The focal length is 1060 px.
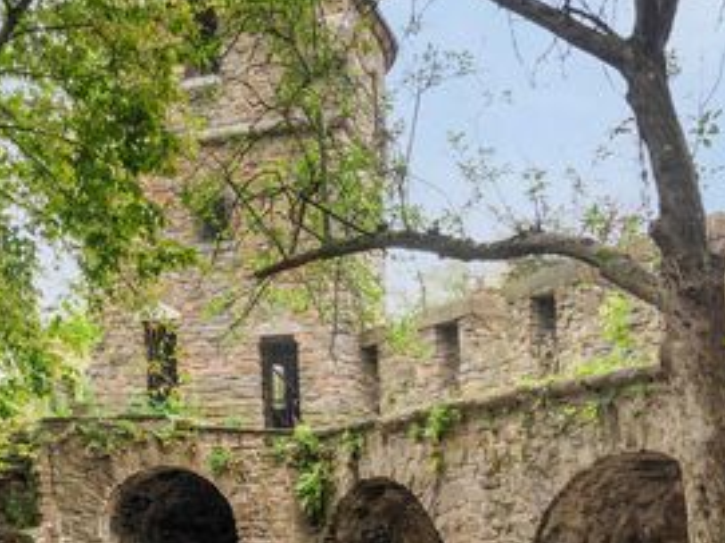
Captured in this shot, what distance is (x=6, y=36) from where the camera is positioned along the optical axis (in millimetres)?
8138

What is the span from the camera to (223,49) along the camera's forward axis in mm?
8915

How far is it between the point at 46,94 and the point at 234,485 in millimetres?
7928

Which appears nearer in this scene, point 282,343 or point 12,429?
point 12,429

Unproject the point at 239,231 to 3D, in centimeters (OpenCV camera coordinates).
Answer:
(-104, -34, 884)

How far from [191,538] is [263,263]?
42.9 feet

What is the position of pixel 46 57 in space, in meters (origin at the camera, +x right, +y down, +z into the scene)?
(-2.82, -1.91, 9.22)

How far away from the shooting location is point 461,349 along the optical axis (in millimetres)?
15188

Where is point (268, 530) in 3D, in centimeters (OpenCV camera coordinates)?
(-143, 391, 1590)

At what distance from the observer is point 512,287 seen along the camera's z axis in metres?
14.1

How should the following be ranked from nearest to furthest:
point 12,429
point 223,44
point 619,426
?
point 223,44 → point 619,426 → point 12,429

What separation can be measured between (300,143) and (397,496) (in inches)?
344

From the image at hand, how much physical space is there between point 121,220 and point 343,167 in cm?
236

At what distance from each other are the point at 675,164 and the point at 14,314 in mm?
6590

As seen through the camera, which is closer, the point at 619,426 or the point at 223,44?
the point at 223,44

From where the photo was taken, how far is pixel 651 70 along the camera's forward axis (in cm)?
639

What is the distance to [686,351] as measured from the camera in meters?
6.06

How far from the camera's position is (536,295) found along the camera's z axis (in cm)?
1395

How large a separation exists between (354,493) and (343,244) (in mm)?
8604

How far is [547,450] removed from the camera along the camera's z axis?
11521 millimetres

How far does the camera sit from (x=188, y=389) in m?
20.5

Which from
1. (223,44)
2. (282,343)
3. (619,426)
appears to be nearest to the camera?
(223,44)

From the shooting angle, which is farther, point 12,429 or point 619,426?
point 12,429
